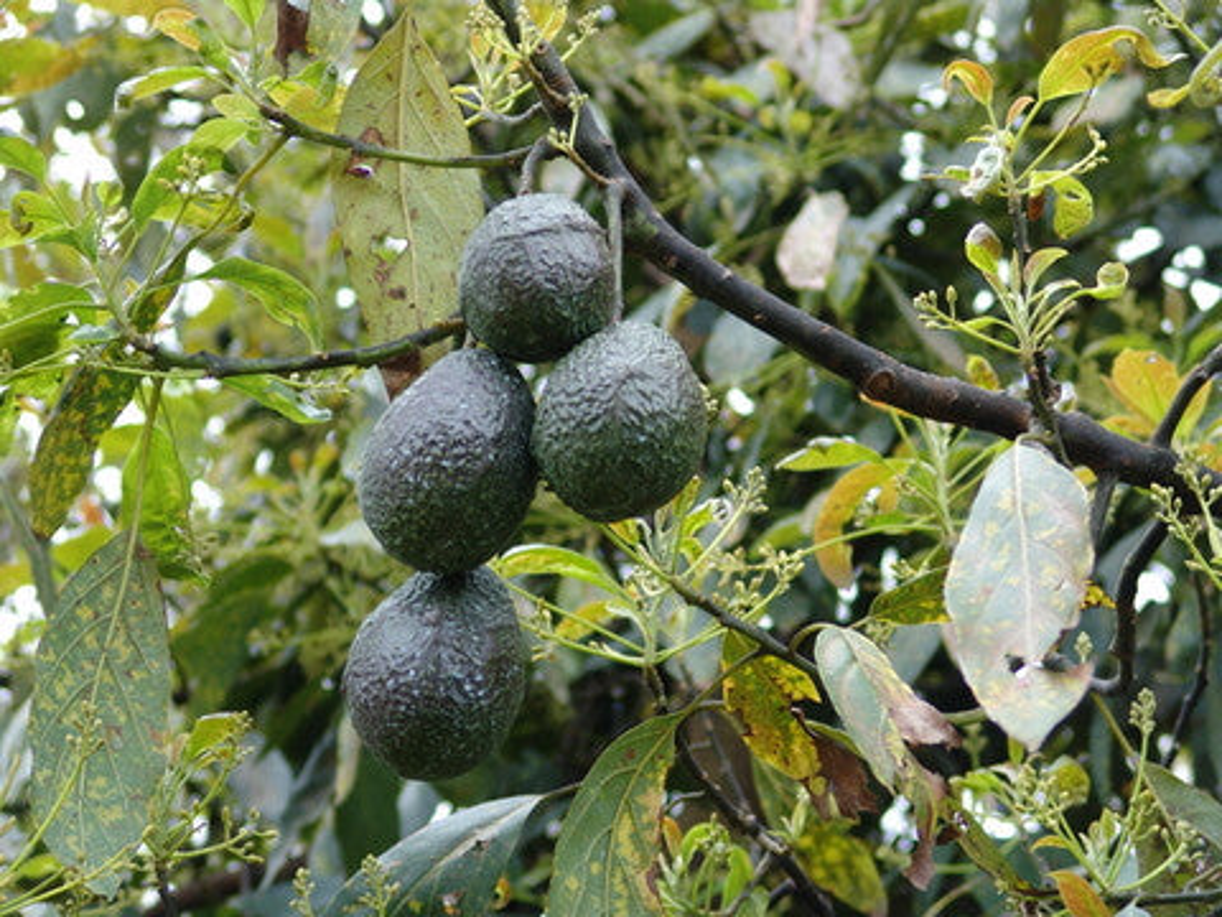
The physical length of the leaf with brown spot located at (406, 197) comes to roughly 16.4 cm.
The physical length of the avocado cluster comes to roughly 23.4 cm.
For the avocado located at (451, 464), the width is 7.0 cm.
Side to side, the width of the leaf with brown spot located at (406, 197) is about 6.5 cm.
